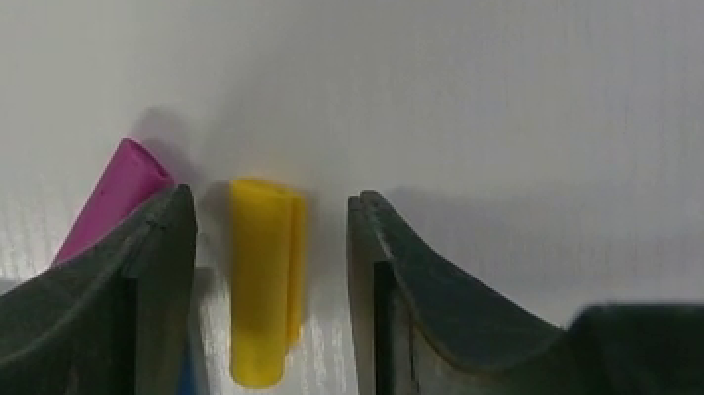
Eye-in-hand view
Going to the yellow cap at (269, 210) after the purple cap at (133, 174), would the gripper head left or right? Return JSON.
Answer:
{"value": "right"}
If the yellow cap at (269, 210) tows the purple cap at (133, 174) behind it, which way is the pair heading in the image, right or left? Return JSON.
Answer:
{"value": "right"}
